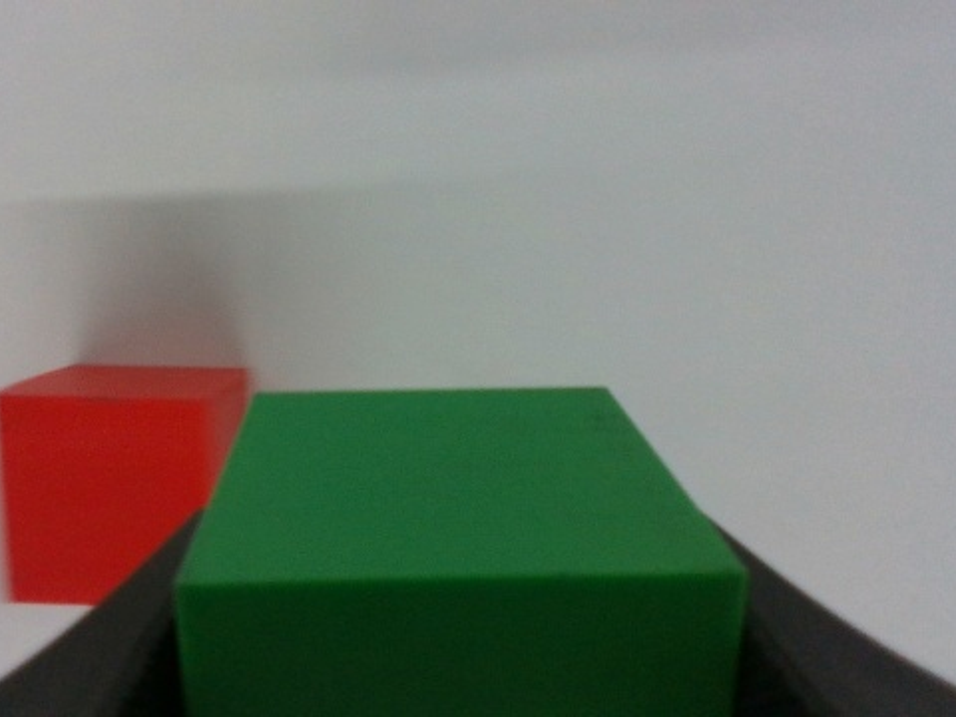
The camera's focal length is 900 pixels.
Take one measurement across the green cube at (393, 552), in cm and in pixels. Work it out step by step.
Actual span ≈ 5.7 cm
Edge pixels: (190, 552), (729, 552)
Span in pixels = 729 − 190 = 539 px
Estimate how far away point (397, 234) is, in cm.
24.6
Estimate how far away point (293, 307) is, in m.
0.247
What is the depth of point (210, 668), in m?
0.083
